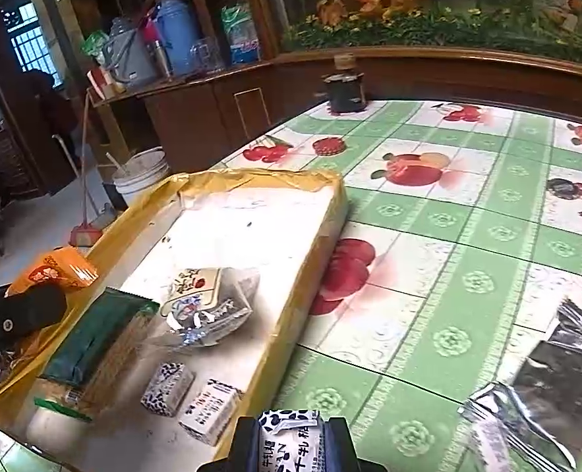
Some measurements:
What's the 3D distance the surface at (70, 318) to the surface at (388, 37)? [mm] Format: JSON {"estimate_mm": 1238}
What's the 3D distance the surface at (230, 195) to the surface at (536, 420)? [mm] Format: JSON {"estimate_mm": 324}
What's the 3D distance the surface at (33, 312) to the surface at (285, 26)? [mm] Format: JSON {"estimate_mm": 1471}
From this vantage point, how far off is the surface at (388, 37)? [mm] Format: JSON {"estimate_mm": 1175}
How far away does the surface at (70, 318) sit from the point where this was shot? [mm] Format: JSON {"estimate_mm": 282}
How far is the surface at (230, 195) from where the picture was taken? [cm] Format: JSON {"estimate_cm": 39.3}
